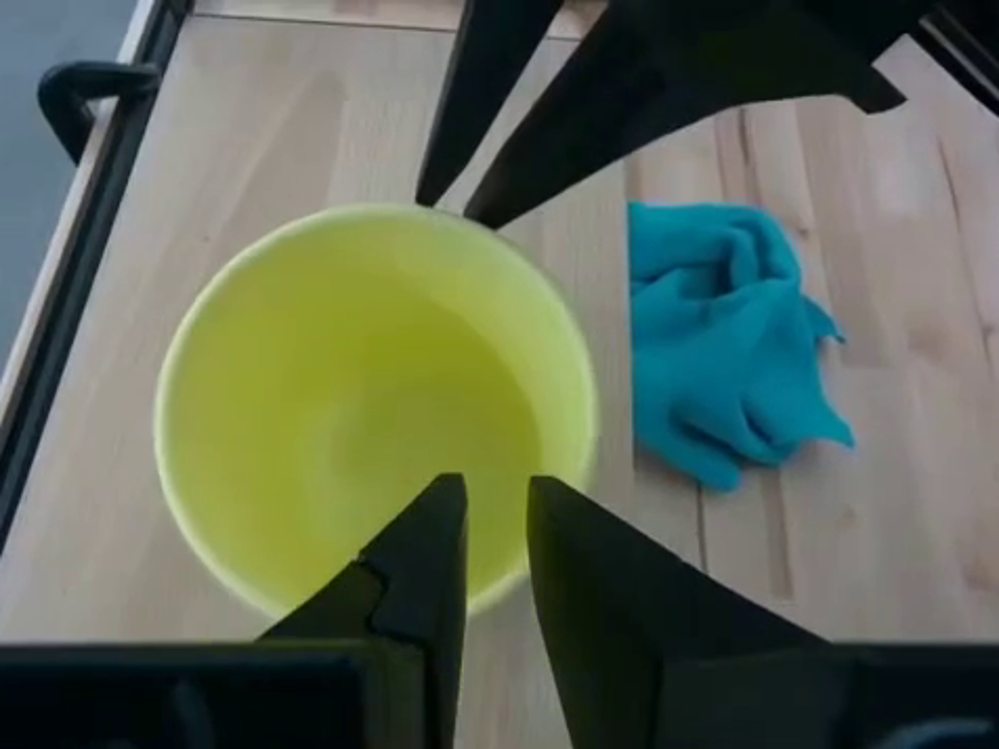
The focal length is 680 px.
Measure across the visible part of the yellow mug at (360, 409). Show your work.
Real span ≈ 8.4 cm
Endpoints: (153, 414), (596, 405)
Apparent span = √((596 − 153)² + (414 − 405)²) = 443 px
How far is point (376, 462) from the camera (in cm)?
18.2
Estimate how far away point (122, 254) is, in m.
0.253
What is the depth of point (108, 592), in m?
0.205
